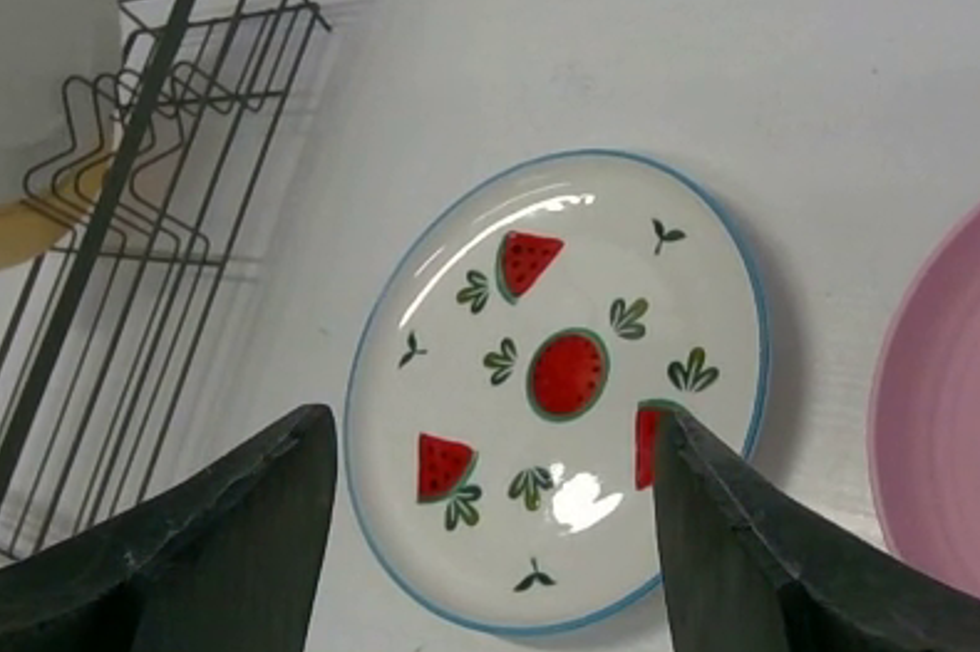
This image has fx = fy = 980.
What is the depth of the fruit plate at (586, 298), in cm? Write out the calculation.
True size ≈ 20.8 cm
Edges: (410, 592), (695, 183)
Size in the image = √((695 - 410)² + (592 - 183)²) = 499 px
Depth = focal length × true size / size in the image = 980 × 20.8 / 499 = 40.8 cm
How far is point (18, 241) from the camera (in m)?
0.600
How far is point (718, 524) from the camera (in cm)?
9.8
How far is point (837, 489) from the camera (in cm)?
33.7
